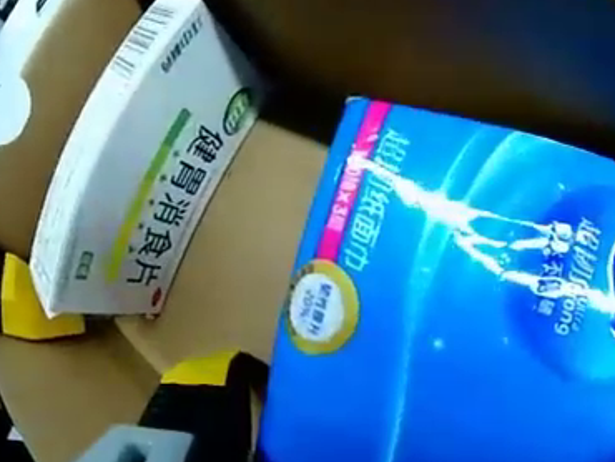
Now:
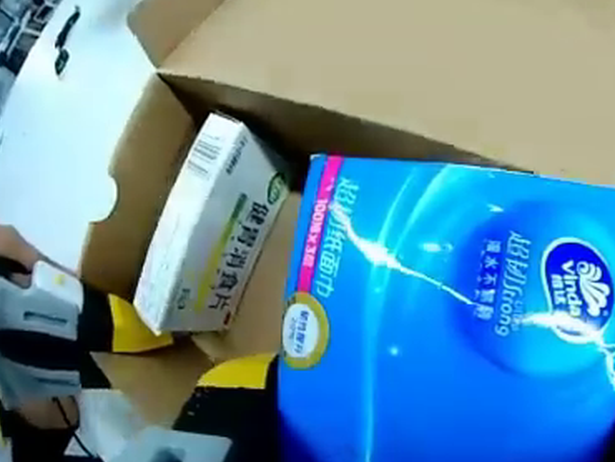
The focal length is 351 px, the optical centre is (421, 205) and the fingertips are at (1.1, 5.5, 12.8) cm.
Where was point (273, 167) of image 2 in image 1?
[236, 77]
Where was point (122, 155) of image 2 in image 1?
[41, 52]
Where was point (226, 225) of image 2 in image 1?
[155, 156]
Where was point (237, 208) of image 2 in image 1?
[173, 131]
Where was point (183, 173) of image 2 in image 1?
[106, 74]
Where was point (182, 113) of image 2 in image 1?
[128, 6]
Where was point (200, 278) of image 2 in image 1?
[111, 235]
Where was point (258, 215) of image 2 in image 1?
[206, 147]
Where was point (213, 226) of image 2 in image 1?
[134, 156]
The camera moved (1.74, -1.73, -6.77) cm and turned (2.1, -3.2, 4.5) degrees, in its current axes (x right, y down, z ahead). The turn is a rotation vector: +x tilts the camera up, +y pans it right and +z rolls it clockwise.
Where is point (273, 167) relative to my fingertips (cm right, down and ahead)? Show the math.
Same point in image 1: (236, 77)
Lens distortion: too large to triangulate
Depth by eye ≈ 18.6 cm
Right of the camera ≈ -8.4 cm
Down from the camera ≈ -2.2 cm
From the fingertips = (right, down, depth) - fingertips = (-8.4, -2.2, 18.6) - (1.1, 5.5, 12.8) = (-9.5, -7.7, 5.8) cm
Is that point where the fingertips would close? no
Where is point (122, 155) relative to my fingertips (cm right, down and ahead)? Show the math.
Same point in image 1: (41, 52)
Lens distortion: too large to triangulate
Depth by eye ≈ 13.7 cm
Right of the camera ≈ -16.2 cm
Down from the camera ≈ -2.8 cm
From the fingertips = (right, down, depth) - fingertips = (-16.2, -2.8, 13.7) - (1.1, 5.5, 12.8) = (-17.3, -8.3, 0.9) cm
Is that point where the fingertips would close? no
